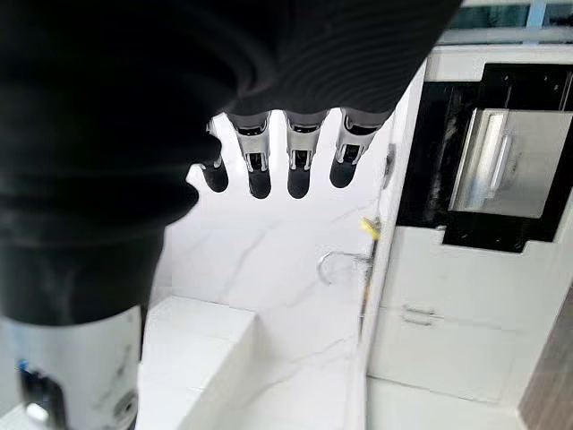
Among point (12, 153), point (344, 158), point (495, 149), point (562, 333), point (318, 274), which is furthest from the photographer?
point (318, 274)

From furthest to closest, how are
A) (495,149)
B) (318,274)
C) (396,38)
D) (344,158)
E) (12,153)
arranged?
(318,274) → (495,149) → (344,158) → (396,38) → (12,153)

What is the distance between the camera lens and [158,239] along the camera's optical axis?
0.063 meters

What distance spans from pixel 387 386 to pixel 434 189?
1.010m

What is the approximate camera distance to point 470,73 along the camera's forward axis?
3.472 feet

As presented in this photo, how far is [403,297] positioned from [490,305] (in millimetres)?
353

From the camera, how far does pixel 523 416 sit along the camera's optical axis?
4.261 ft

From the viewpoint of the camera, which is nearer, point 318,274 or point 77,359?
point 77,359

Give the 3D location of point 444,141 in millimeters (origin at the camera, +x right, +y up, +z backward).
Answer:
(672, 345, -1123)

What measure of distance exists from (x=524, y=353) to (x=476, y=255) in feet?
1.681

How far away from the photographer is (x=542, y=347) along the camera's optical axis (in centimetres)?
122.7

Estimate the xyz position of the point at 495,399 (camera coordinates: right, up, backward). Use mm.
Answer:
(1061, -831, -1345)

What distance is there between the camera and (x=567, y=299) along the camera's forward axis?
1.146m

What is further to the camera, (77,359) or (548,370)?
(548,370)

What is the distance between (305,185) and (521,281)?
1.457m

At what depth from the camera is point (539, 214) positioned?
0.918 metres

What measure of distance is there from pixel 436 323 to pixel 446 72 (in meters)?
1.086

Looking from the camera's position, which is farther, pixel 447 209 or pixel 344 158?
pixel 447 209

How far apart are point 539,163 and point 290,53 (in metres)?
1.176

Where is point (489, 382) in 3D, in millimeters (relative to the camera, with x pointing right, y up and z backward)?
(1017, -738, -1332)

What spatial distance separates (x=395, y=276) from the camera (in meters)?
1.329

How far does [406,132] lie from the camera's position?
115.4cm

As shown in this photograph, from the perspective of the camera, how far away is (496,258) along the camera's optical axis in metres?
1.197
